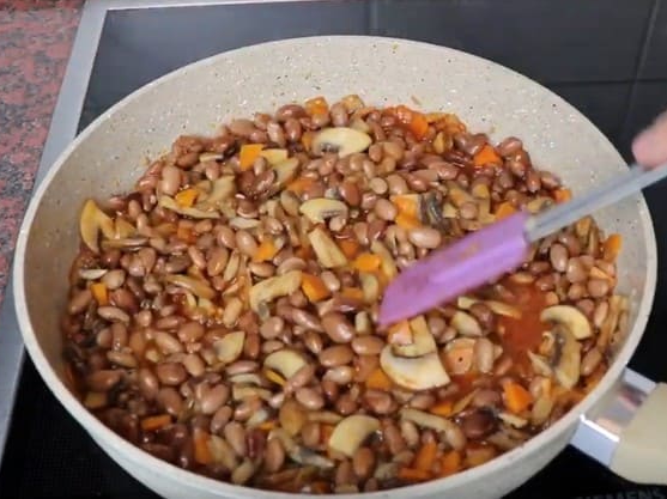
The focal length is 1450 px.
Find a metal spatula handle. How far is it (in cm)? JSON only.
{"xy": [611, 193], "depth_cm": 56.2}
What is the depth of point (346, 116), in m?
0.73
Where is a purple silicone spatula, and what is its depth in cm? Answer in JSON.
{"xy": [508, 243], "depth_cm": 58.2}
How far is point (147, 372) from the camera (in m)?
0.62
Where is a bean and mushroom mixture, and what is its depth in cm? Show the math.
Location: (302, 297)
Endpoints: (67, 306), (623, 302)
Apparent span = √((623 - 67)² + (306 - 302)²) = 556 px
True span ≈ 24.8 cm
Distance from the camera = focal length · true span / apparent span = 1450 · 24.8 / 556 = 64.7 cm
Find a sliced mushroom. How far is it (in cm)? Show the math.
Location: (413, 370)
Endpoints: (380, 361), (449, 379)
Apparent span = √((449 - 380)² + (379 - 361)²) = 71 px
True span ≈ 3.1 cm
Distance from the camera = focal length · true span / apparent span = 1450 · 3.1 / 71 = 63.3 cm
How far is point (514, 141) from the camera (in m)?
0.71
